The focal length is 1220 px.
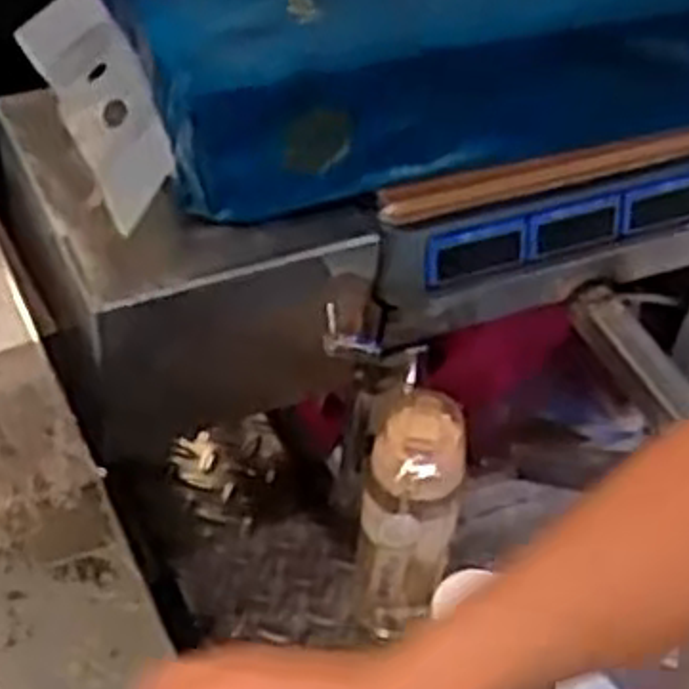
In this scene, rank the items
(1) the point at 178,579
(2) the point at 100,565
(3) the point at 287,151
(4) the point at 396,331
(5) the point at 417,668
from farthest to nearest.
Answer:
(1) the point at 178,579, (4) the point at 396,331, (3) the point at 287,151, (2) the point at 100,565, (5) the point at 417,668

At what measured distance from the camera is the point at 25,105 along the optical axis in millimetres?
865

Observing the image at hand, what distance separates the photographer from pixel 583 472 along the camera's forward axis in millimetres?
1003

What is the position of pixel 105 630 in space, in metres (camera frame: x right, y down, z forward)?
(-0.132, 0.158, 0.669)

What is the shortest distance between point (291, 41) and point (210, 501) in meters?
0.473

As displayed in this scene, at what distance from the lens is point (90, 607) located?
67.6 centimetres

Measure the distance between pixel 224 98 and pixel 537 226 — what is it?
0.896ft

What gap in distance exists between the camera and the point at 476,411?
1.160m

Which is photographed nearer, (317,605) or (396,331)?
(396,331)

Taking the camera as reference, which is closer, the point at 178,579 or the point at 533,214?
the point at 533,214

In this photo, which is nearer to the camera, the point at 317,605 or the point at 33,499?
the point at 33,499

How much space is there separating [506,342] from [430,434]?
25.1cm

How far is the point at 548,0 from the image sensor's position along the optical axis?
2.678 feet

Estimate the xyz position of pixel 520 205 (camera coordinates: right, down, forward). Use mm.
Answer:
(124, -98, 870)

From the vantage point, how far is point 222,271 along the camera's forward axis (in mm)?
788

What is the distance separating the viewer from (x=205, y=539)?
1043mm

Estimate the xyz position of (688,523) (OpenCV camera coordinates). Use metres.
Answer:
(0.133, 0.069, 0.473)

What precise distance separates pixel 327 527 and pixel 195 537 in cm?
11.4

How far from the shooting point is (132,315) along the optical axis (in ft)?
2.484

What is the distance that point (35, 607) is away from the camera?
26.39 inches

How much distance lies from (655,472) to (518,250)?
42.9 cm

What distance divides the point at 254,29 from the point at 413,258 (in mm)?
192

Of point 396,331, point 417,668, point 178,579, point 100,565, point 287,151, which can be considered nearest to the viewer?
point 417,668
